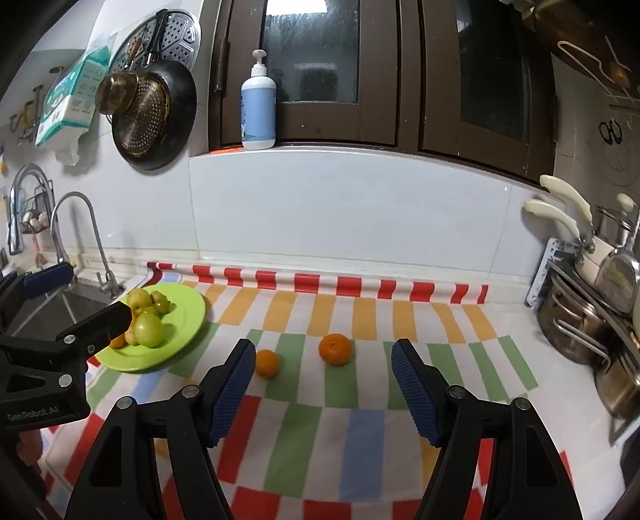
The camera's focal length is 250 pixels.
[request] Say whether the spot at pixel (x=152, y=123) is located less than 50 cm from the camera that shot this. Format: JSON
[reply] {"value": true}
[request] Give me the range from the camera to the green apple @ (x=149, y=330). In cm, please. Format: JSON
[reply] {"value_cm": 27.3}
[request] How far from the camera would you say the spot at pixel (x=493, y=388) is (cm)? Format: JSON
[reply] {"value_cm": 24.9}
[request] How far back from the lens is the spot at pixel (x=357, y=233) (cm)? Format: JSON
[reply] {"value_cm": 41.0}
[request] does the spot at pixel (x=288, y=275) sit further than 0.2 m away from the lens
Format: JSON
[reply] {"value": true}
